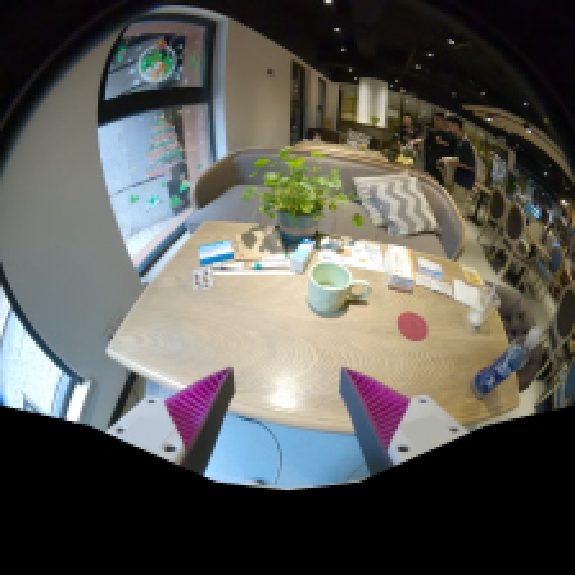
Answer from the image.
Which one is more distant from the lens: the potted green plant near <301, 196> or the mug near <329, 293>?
The potted green plant
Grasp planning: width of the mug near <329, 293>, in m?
Approximately 0.109 meters
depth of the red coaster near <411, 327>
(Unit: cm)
Approximately 50.0 centimeters
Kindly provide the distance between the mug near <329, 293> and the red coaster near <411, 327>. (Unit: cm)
Approximately 23.9 centimeters
